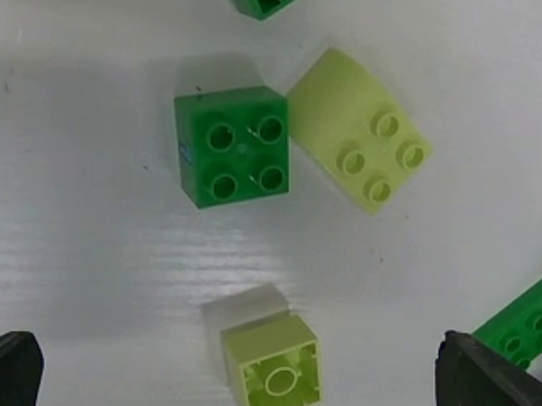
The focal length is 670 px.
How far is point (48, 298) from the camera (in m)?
0.23
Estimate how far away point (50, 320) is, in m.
0.23
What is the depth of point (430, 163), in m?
0.26
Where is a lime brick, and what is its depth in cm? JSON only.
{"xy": [349, 123], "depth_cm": 21.6}
